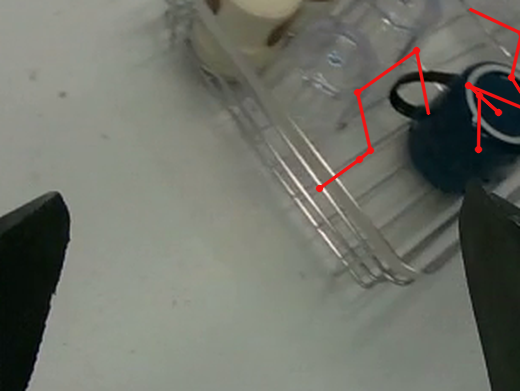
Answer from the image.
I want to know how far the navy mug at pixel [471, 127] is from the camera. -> Depth: 50.2 cm.
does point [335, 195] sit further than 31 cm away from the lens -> Yes
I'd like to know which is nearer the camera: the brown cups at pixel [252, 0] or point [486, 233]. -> Pretty sure it's point [486, 233].
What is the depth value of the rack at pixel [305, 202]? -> It's 54.6 cm away.
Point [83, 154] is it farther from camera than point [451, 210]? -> No
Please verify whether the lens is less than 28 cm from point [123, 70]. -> No
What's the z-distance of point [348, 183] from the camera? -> 56.6 cm.
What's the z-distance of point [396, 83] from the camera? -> 55.7 cm or so.
